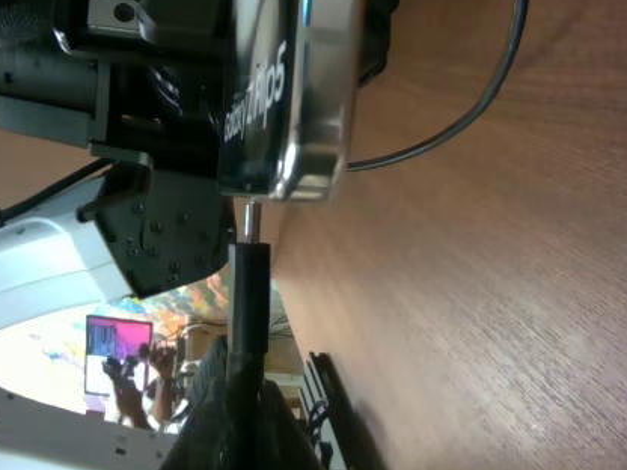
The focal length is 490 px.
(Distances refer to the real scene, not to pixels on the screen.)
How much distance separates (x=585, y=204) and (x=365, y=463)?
1.018 feet

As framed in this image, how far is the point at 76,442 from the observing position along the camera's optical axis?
32.9cm

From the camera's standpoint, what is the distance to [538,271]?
11.80 inches

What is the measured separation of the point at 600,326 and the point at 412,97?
28.1 centimetres

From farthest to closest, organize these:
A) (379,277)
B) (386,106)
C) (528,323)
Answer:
(386,106) → (379,277) → (528,323)

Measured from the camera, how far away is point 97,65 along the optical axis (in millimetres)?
199

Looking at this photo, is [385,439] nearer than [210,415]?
No

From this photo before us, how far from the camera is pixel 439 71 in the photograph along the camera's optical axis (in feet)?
1.416

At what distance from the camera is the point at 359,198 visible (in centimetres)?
56.1

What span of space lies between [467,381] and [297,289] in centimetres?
42.0

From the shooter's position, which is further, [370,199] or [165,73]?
[370,199]

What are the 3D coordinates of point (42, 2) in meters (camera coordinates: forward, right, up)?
(0.186, -0.112, 0.096)

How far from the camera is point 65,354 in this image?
208.1 cm

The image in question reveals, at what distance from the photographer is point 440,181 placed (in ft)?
1.344

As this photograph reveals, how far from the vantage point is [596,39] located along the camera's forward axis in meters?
0.281

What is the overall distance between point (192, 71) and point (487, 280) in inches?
9.79

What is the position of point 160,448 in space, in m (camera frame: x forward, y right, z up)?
(0.365, -0.117, -0.164)

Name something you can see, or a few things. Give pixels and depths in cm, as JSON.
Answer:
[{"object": "plug", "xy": [247, 280], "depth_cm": 9.0}]
